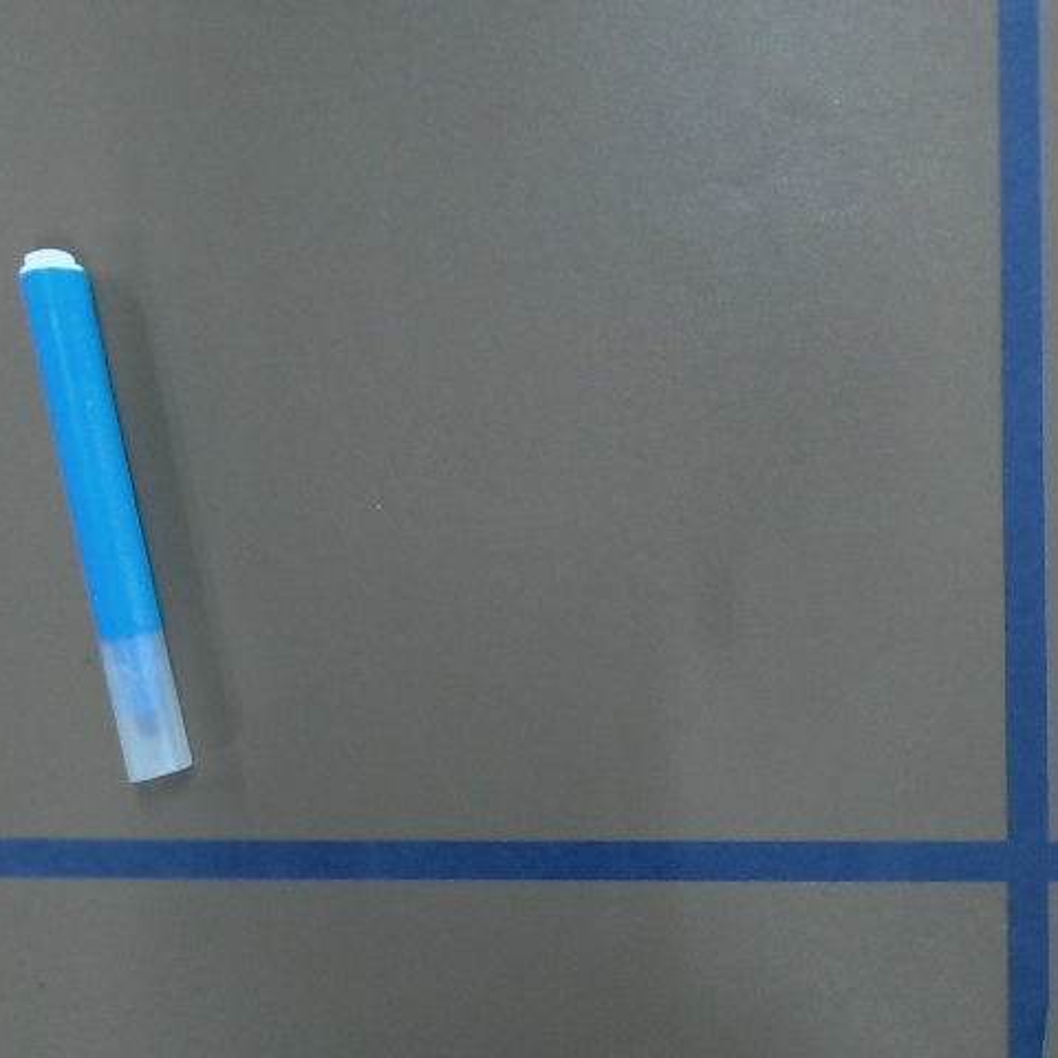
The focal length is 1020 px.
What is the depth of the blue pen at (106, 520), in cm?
25.2
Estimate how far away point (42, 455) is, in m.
0.262
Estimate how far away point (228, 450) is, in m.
0.260
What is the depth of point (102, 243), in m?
0.262
